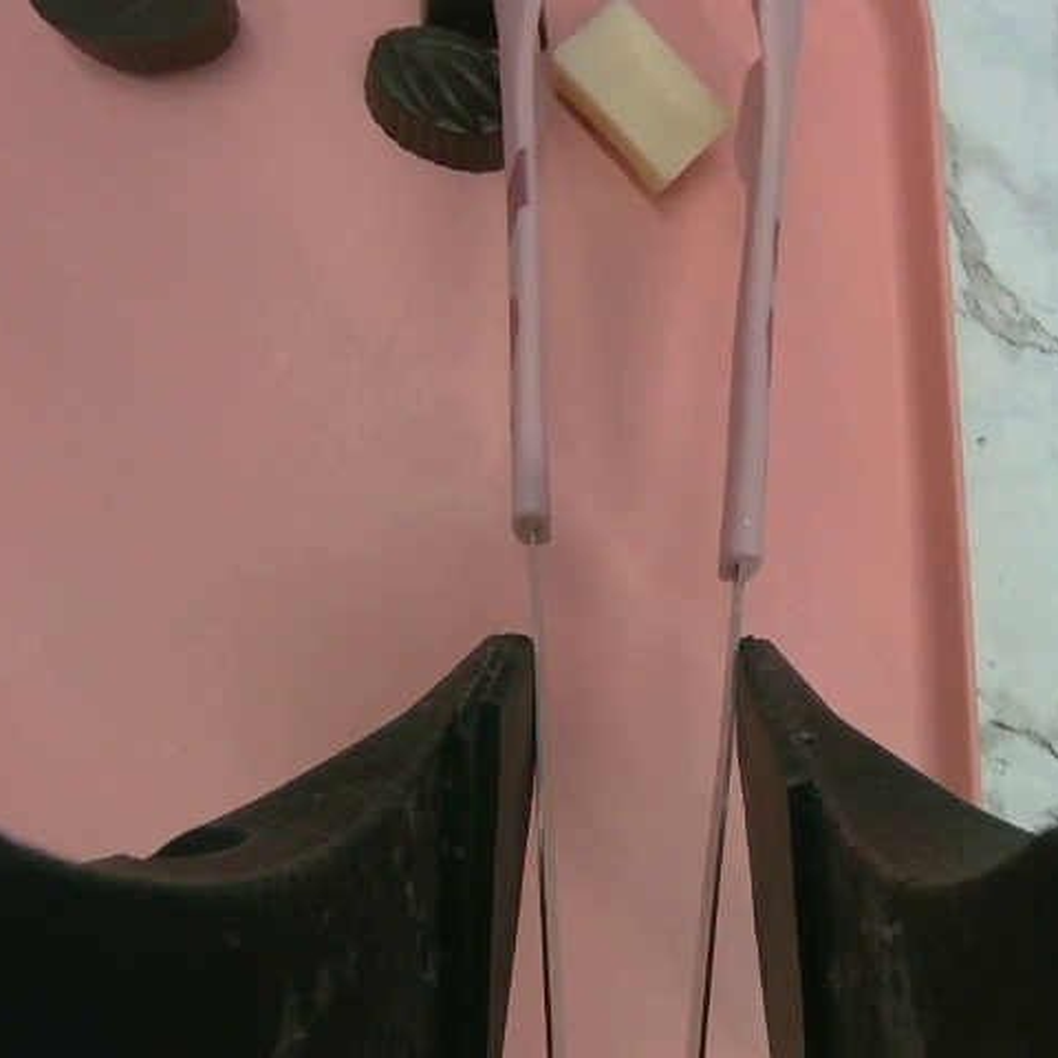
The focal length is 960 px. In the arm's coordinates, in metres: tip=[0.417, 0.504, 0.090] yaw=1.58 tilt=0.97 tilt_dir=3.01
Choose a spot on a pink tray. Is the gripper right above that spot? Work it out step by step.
Pink tray: at (192, 552)
Spot straight below the gripper: (590, 645)
Gap right in the image ≈ -0.083 m
Gap up in the image ≈ 0.021 m
Image right, in the arm's axes = (cos(yaw), sin(yaw)) = (cos(1.58), sin(1.58)) = (-0.009, 1.000)
Image up, in the arm's axes = (-sin(yaw), cos(yaw)) = (-1.000, -0.009)
Move = gap right · image right + gap up · image up = -0.083 · (-0.009, 1.000) + 0.021 · (-1.000, -0.009) = (-0.020, -0.083) m
Target = tip + move = (0.417, 0.504) + (-0.020, -0.083) = (0.397, 0.421) m
Distance to move = √((-0.020)² + (-0.083)²) = 0.085 m
Lined up (within 0.02 m)? 0.085 ≥ 0.02, so no
